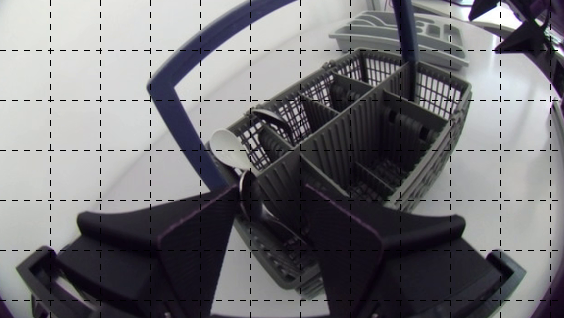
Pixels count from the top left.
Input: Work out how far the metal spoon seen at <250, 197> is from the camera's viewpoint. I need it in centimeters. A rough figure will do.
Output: 13 centimeters
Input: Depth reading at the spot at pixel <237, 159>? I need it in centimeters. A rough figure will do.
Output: 18 centimeters
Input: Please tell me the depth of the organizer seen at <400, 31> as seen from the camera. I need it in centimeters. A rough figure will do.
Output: 15 centimeters
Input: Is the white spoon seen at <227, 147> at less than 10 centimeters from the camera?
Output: nope
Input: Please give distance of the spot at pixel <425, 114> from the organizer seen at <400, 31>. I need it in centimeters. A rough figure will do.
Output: 9 centimeters
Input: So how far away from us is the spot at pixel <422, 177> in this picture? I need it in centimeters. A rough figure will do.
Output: 11 centimeters
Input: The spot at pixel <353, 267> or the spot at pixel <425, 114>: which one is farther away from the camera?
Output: the spot at pixel <425, 114>
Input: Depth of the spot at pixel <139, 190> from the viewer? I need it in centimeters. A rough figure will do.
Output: 38 centimeters
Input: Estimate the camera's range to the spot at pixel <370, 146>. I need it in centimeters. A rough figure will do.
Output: 19 centimeters
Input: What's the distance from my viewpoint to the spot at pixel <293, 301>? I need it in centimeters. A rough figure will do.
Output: 17 centimeters
